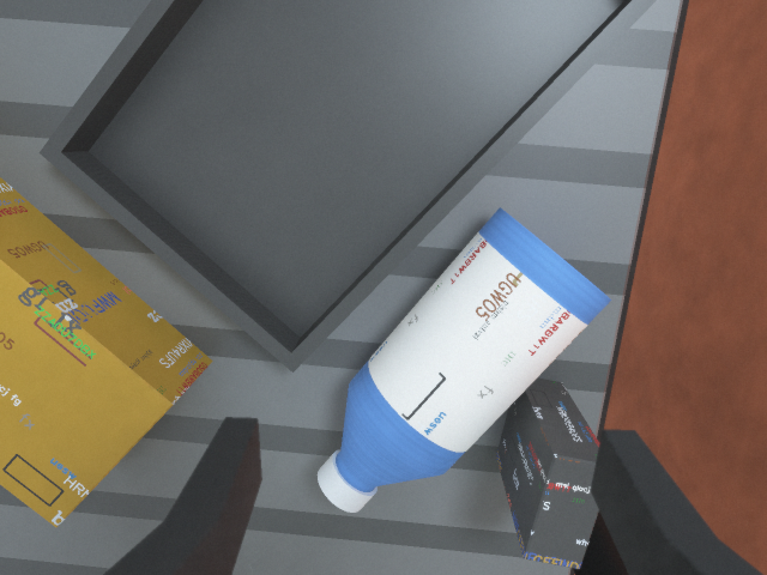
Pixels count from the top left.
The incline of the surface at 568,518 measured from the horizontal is 0°.
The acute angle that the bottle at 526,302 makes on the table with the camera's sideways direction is 51°.
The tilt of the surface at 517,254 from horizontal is 37°.
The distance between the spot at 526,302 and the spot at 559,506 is 8.7 cm.
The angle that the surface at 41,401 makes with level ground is 0°.
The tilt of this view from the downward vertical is 15°.
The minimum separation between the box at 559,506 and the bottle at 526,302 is 0.8 cm.
